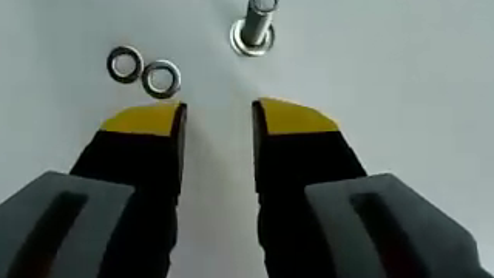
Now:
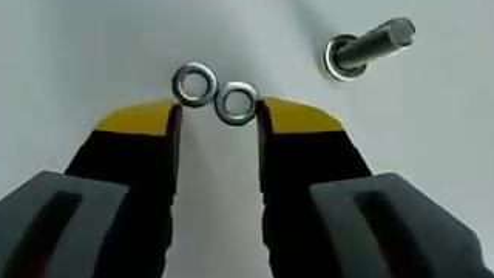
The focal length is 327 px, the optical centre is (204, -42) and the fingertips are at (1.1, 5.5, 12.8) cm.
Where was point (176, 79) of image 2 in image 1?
[110, 62]
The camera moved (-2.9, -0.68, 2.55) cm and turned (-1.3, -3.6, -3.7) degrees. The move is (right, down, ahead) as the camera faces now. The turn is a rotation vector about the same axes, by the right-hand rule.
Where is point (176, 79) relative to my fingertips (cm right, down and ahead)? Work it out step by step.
Match in image 1: (110, 62)
Lens distortion: too large to triangulate
Estimated depth ≈ 13.4 cm
Right of the camera ≈ -1.2 cm
Down from the camera ≈ 5.2 cm
Offset = (right, down, depth) − fingertips = (-1.2, 5.2, 13.4) − (1.1, 5.5, 12.8) = (-2.3, -0.3, 0.6) cm
Would the fingertips close on that exact spot? maybe
